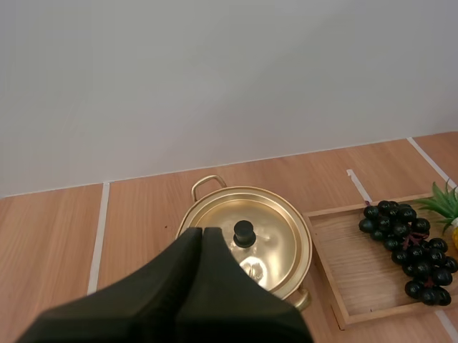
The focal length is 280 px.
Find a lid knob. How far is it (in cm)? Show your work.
Position in the image: (244, 237)
Edge pixels: (244, 220), (244, 247)
Size in pixels = 247 − 220 = 27 px
Actual size ≈ 3.4 cm
Depth = focal length × actual size / size in pixels = 280 × 3.4 / 27 = 35.3 cm
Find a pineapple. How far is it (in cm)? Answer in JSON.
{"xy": [442, 203], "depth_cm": 40.7}
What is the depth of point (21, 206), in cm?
48.7
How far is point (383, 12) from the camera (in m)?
0.375
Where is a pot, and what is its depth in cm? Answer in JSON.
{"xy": [266, 234], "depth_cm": 35.8}
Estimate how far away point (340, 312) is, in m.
0.337
